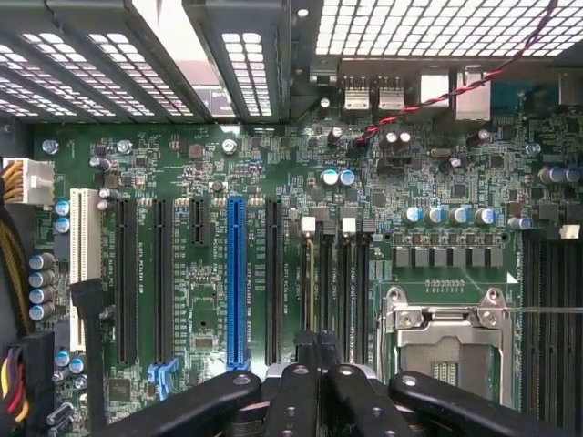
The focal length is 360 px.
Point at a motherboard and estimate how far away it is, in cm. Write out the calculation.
Location: (230, 238)
Edge pixels: (54, 280), (522, 261)
Size in pixels = √((522 - 54)² + (280 - 261)²) = 468 px
Real size ≈ 26.4 cm
Depth = focal length · real size / size in pixels = 360 · 26.4 / 468 = 20.3 cm
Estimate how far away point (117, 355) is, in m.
0.192
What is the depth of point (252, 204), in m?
0.200
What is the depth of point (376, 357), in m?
0.199
